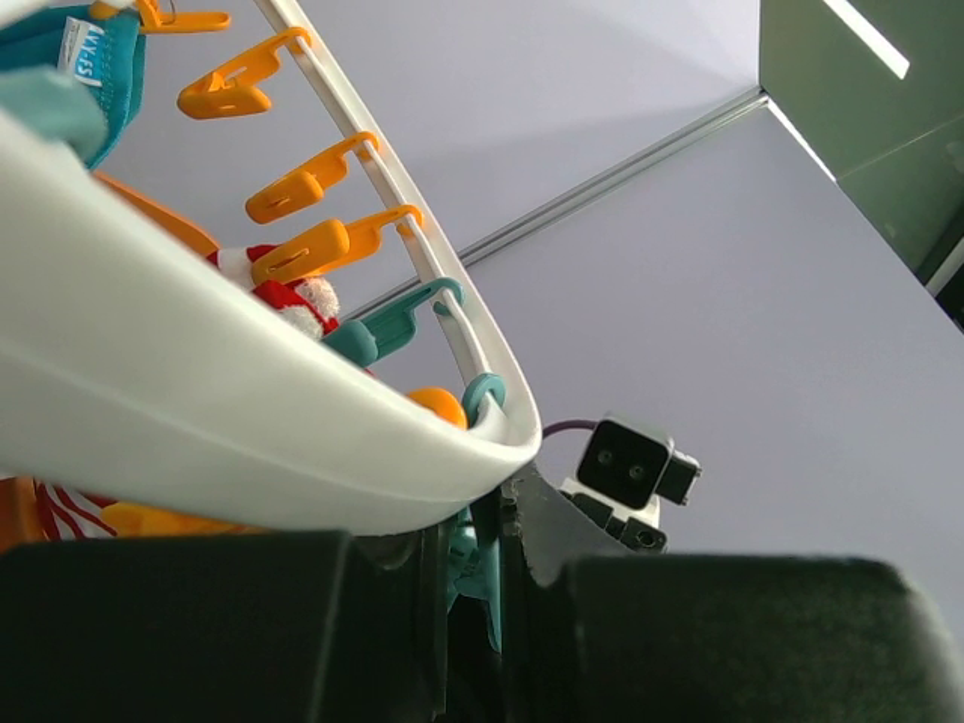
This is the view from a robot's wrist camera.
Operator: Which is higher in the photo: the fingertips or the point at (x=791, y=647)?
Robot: the fingertips
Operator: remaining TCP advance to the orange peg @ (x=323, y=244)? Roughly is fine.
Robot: about 6 cm
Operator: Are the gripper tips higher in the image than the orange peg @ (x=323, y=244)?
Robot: no
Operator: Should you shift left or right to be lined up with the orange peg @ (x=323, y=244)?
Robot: left
